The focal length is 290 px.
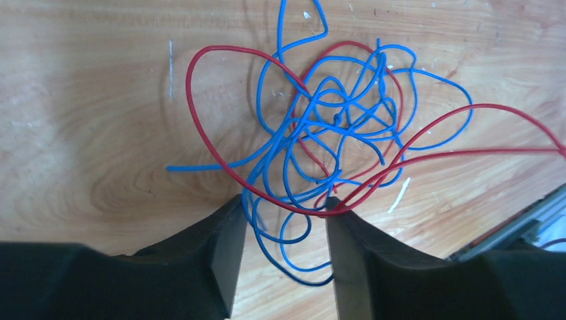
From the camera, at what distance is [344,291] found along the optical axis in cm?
9.8

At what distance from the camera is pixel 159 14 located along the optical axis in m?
0.107

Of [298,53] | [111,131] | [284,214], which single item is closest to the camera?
[111,131]

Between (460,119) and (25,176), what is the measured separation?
0.961ft

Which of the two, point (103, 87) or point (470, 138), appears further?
point (470, 138)

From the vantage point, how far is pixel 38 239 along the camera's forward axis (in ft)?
0.355

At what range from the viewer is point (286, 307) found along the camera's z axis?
20.3 centimetres

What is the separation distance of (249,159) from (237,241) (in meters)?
0.043

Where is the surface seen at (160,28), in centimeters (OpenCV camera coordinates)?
(-4.9, -5.1, 10.9)

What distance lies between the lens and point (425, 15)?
7.35 inches

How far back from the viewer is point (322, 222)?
19.6 cm

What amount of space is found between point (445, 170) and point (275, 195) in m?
0.185

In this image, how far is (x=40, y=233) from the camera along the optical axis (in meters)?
0.108

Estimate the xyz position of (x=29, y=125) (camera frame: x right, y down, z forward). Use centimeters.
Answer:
(-8.8, -1.3, 9.7)

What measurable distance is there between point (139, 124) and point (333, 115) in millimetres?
103

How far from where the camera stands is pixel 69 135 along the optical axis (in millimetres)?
103

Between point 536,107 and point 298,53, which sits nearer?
point 298,53
